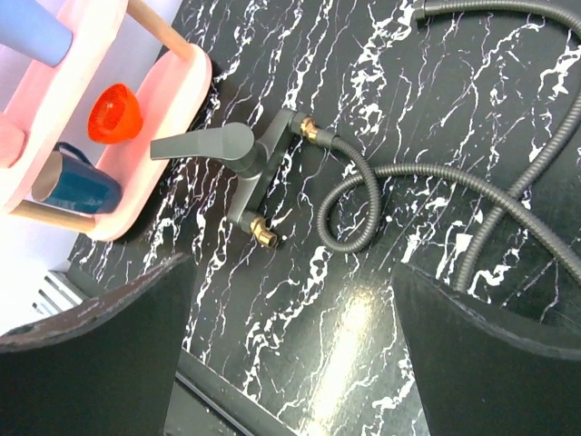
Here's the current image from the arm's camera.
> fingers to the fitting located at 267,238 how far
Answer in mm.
About 305 millimeters
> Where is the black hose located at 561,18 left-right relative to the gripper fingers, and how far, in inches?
10.7 inches to the right
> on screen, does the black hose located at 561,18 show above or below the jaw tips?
Above
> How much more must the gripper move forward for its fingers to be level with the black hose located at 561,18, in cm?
About 30.3 centimeters
